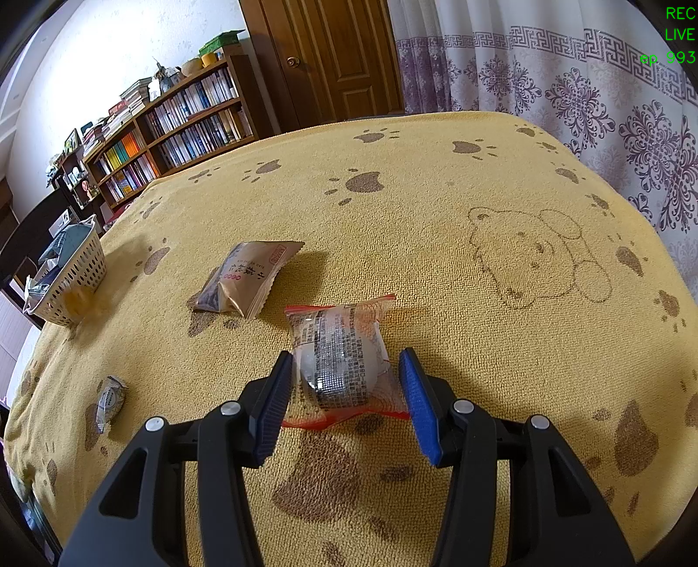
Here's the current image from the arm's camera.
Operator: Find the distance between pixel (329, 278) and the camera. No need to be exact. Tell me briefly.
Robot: The range from the camera to pixel (329, 278) is 17 cm.
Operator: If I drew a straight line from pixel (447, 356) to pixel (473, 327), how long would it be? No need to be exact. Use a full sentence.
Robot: In the real scene, pixel (447, 356) and pixel (473, 327) are separated by 2 cm, point to point.
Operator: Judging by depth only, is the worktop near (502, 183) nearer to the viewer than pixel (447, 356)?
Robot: Nope
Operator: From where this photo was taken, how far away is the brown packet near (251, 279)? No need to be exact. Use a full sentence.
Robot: In this image, the depth of the brown packet near (251, 279) is roughly 16 cm.
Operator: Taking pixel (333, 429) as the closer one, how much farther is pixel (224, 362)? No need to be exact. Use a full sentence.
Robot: Along the depth axis, pixel (224, 362) lies beyond pixel (333, 429) by 4 cm.
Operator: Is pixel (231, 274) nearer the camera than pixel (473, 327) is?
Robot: Nope
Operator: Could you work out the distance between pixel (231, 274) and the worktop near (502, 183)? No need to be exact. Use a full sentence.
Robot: The distance from pixel (231, 274) to the worktop near (502, 183) is 24 cm.
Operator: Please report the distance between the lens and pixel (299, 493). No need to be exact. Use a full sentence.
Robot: The distance from the camera to pixel (299, 493) comes out to 9 cm.
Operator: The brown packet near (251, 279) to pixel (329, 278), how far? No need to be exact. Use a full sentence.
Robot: In the real scene, the brown packet near (251, 279) and pixel (329, 278) are separated by 5 cm, point to point.
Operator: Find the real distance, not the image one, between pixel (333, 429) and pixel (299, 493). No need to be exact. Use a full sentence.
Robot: The real-world distance between pixel (333, 429) and pixel (299, 493) is approximately 4 cm.
